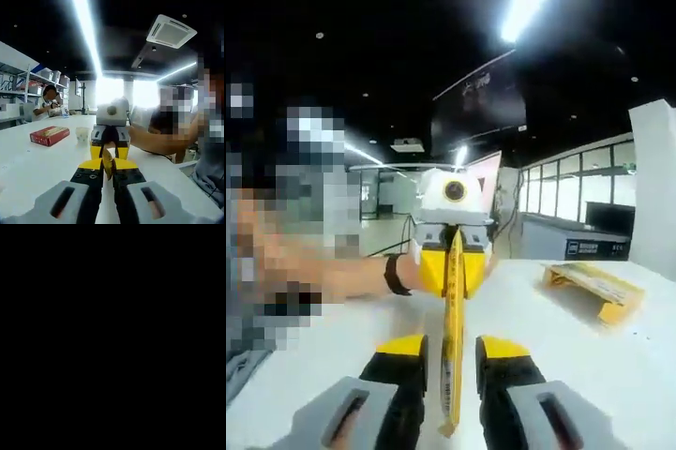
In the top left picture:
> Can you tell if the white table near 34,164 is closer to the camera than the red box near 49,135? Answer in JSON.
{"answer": true}
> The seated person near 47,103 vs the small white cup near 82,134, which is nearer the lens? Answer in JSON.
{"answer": "small white cup"}
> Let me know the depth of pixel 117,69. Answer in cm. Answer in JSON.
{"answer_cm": 456.0}
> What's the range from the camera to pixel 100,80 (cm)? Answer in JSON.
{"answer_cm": 512.7}
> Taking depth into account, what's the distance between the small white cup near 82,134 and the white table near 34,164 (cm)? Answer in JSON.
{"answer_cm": 28.0}
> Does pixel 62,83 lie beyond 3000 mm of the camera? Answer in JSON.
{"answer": true}
